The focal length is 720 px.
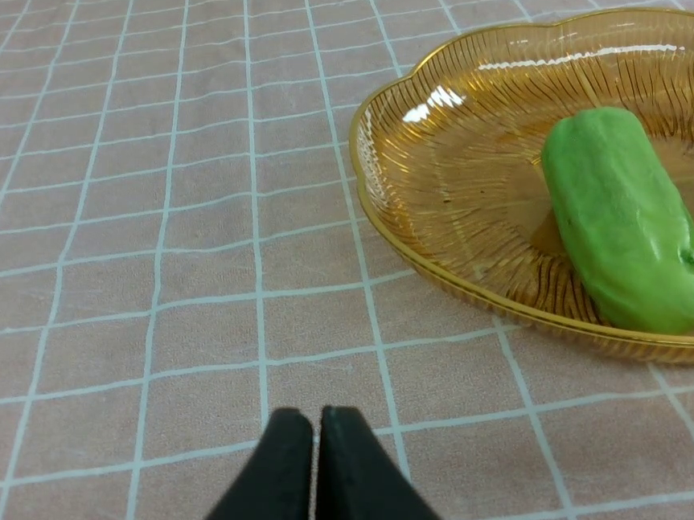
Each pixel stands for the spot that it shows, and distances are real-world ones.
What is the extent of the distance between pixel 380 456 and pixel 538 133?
12.64 inches

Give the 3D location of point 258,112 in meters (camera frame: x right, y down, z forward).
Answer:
(-0.054, -0.090, 0.442)

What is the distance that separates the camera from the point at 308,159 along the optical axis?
398 mm

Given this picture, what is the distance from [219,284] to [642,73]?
0.246 m

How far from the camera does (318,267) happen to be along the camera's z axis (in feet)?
1.076

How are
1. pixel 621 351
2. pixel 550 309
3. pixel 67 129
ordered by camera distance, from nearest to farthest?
pixel 621 351 < pixel 550 309 < pixel 67 129

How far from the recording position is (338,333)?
0.297m

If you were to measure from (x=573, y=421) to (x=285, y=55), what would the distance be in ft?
1.100

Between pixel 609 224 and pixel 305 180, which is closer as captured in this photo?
pixel 609 224

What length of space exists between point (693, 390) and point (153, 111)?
1.127ft

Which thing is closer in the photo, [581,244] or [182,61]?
[581,244]

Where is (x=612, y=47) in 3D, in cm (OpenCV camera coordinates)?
(13.7, -11.0, 39.3)

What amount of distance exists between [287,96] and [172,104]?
0.247 ft

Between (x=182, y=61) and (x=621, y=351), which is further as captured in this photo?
(x=182, y=61)

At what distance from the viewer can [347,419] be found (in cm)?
10.9

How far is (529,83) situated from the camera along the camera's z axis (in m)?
0.395

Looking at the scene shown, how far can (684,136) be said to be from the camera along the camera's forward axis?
14.77 inches

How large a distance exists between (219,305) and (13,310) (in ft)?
0.320

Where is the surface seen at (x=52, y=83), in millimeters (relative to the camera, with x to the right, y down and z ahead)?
(-207, -125, 503)

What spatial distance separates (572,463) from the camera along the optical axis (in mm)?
243

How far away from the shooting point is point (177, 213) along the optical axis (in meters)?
0.371

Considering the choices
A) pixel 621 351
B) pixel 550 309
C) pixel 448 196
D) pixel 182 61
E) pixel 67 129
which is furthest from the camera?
pixel 182 61

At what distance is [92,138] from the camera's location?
439 millimetres
